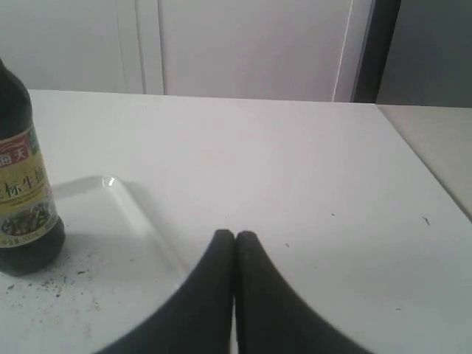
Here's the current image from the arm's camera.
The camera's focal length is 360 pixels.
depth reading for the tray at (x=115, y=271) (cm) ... 33
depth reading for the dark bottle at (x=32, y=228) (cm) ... 30
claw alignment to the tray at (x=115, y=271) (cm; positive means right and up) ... -11, -14
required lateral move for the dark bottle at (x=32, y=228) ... left
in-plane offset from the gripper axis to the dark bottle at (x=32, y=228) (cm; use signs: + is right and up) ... -16, -8
